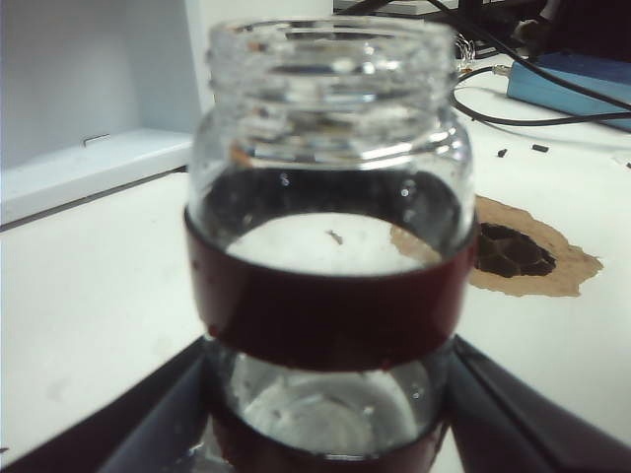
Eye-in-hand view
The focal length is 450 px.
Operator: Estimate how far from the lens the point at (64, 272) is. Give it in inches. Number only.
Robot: 9.9
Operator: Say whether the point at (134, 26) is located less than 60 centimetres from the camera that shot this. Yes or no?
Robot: yes
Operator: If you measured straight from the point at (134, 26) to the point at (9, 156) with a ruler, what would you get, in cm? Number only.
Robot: 12.7
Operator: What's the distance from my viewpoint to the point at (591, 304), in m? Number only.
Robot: 0.211
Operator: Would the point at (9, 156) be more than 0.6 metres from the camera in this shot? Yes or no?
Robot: no
